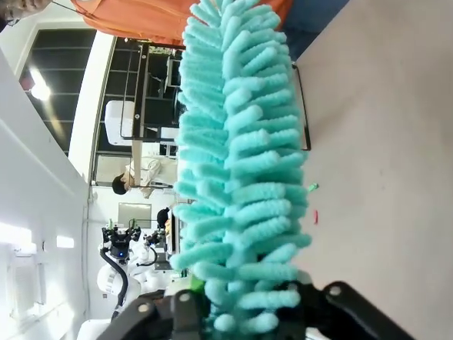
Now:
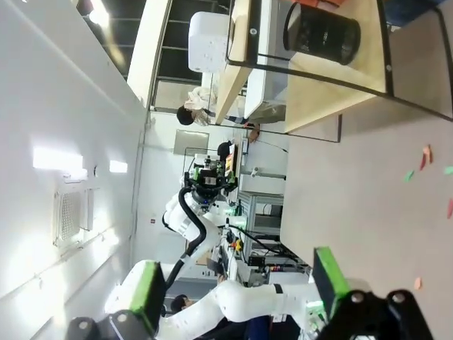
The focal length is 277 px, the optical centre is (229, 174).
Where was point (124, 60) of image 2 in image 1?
[64, 135]
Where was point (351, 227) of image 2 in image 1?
hidden
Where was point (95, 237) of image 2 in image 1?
[50, 311]
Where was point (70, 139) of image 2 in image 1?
[18, 214]
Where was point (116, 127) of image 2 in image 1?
[60, 202]
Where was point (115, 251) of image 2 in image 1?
[72, 326]
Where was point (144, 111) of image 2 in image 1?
[85, 187]
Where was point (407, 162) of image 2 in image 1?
hidden
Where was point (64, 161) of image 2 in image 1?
[14, 236]
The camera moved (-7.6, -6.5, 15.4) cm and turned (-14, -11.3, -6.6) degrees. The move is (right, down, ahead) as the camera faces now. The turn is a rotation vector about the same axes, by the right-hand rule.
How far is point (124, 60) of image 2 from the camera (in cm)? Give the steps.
Same point in image 1: (64, 135)
Lens distortion: too large to triangulate
Depth ~ 478.7 cm
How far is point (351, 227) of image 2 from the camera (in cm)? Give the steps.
Same point in image 1: hidden, so can't triangulate
Depth ~ 61.3 cm
